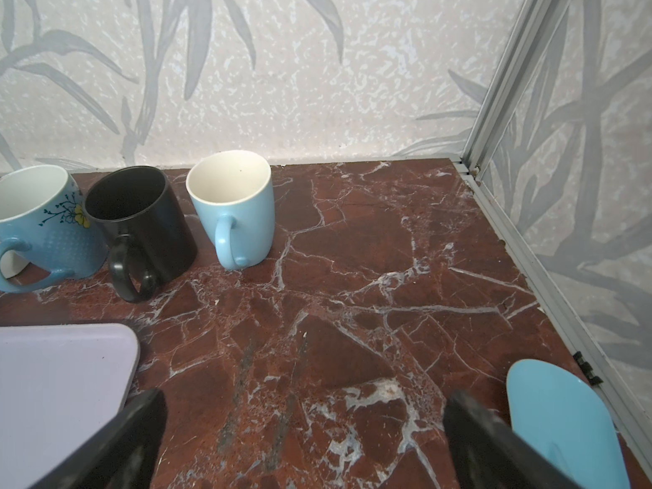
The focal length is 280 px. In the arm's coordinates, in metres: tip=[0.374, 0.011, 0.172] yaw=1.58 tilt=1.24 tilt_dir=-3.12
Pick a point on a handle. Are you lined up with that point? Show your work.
Handle: pixel (125, 247)
Going straight down, the gripper lands at: (307, 473)
Offset right in the picture ≈ -0.160 m
Offset up in the picture ≈ 0.146 m
Picture right, in the arm's axes = (cos(yaw), sin(yaw)) = (cos(1.58), sin(1.58)) = (-0.009, 1.000)
Picture up, in the arm's axes = (-sin(yaw), cos(yaw)) = (-1.000, -0.009)
Move = offset right * picture right + offset up * picture up = -0.160 * (-0.009, 1.000) + 0.146 * (-1.000, -0.009) = (-0.145, -0.161) m
Target = tip + move = (0.374, 0.011) + (-0.145, -0.161) = (0.229, -0.150) m
Length of the move = sqrt((-0.145)^2 + (-0.161)^2) = 0.217 m
Lined up (within 0.02 m)? 0.217 >= 0.02, so no
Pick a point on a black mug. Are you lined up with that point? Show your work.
Black mug: pixel (131, 202)
Going straight down, the gripper lands at: (307, 473)
Offset right in the picture ≈ -0.191 m
Offset up in the picture ≈ 0.222 m
Picture right, in the arm's axes = (cos(yaw), sin(yaw)) = (cos(1.58), sin(1.58)) = (-0.009, 1.000)
Picture up, in the arm's axes = (-sin(yaw), cos(yaw)) = (-1.000, -0.009)
Move = offset right * picture right + offset up * picture up = -0.191 * (-0.009, 1.000) + 0.222 * (-1.000, -0.009) = (-0.220, -0.193) m
Target = tip + move = (0.374, 0.011) + (-0.220, -0.193) = (0.154, -0.182) m
Length of the move = sqrt((-0.220)^2 + (-0.193)^2) = 0.293 m
Lined up (within 0.02 m)? 0.293 >= 0.02, so no
